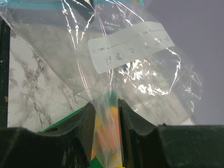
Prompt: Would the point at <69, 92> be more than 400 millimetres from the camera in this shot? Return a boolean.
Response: true

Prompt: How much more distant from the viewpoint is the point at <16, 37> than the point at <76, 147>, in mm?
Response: 477 millimetres

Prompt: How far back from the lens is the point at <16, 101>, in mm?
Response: 398 millimetres

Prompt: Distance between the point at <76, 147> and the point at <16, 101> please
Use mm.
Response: 427 millimetres

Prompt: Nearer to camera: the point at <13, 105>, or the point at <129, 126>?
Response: the point at <129, 126>

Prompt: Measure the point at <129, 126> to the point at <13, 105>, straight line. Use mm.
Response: 429 millimetres

